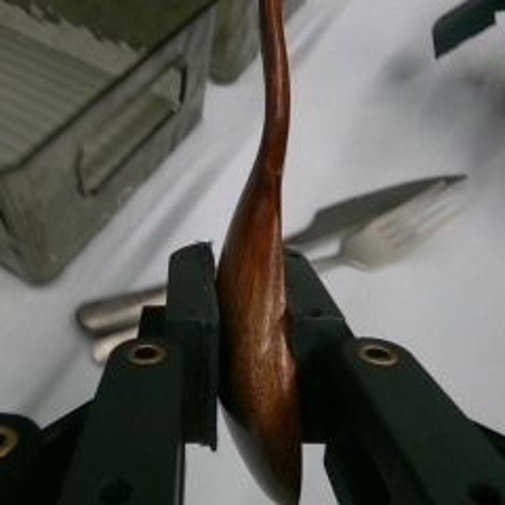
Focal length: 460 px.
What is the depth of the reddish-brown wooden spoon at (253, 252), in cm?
8.8
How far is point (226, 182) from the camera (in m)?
0.257
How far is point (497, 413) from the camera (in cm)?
19.6
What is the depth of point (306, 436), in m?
0.078
